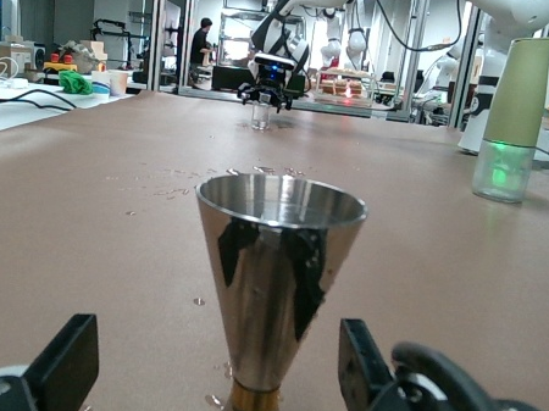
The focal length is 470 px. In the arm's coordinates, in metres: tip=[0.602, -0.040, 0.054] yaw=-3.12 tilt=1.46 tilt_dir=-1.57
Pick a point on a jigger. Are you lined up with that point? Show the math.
Jigger: at (281, 234)
Going straight down, the gripper lands at: (218, 346)
Gap right in the picture ≈ 0.013 m
Gap up in the picture ≈ -0.042 m (measured parallel to the ground, though from here the point appears above the landing spot)
Picture right, in the arm's axes = (cos(yaw), sin(yaw)) = (cos(-3.12), sin(-3.12)) = (-1.000, -0.022)
Picture up, in the arm's axes = (-sin(yaw), cos(yaw)) = (0.022, -1.000)
Move = gap right * picture right + gap up * picture up = 0.013 * (-1.000, -0.022) + (-0.042) * (0.022, -1.000) = (-0.014, 0.042) m
Target = tip + move = (0.602, -0.040) + (-0.014, 0.042) = (0.588, 0.002) m
Distance to move = sqrt((-0.014)^2 + 0.042^2) = 0.044 m
Lined up (within 0.02 m)? 0.044 >= 0.02, so no
